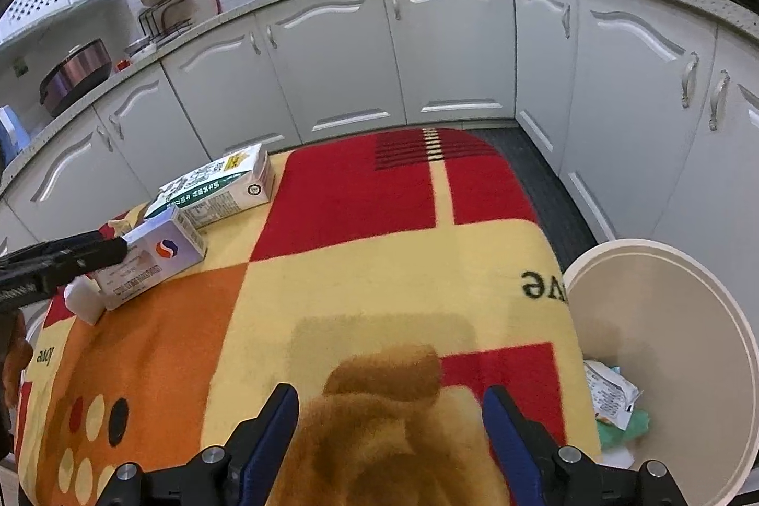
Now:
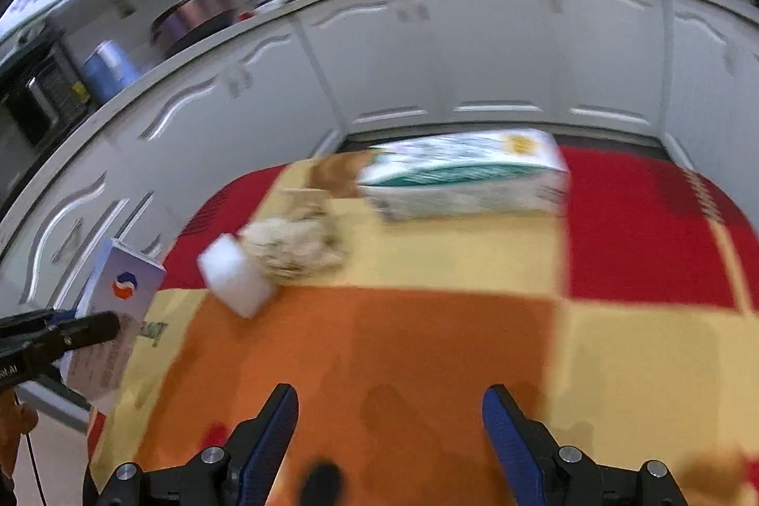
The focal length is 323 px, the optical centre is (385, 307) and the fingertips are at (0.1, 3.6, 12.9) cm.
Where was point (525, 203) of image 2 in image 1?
[240, 201]
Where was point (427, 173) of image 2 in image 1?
[175, 200]
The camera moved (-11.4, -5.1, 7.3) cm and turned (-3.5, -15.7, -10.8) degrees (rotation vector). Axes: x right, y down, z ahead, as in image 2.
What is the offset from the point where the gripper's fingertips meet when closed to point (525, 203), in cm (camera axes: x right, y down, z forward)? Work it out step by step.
Same point in image 1: (240, 201)
Lens distortion: too large to triangulate
Depth ~ 17.2 cm
Right of the camera ~ 8.4 cm
Down from the camera ~ -6.2 cm
From the fingertips = (right, down, depth) - fingertips = (8.4, -6.2, 17.2) - (0.1, 3.6, 12.9) = (8.3, -9.8, 4.3) cm
Would closing now pinch that exact spot? no
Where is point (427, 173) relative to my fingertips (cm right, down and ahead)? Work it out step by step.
Same point in image 1: (175, 200)
Lens distortion: too large to triangulate
Depth ~ 17.2 cm
Right of the camera ~ 2.4 cm
Down from the camera ~ -7.6 cm
From the fingertips = (right, down, depth) - fingertips = (2.4, -7.6, 17.2) - (0.1, 3.6, 12.9) = (2.3, -11.2, 4.3) cm
Would closing now pinch that exact spot? no
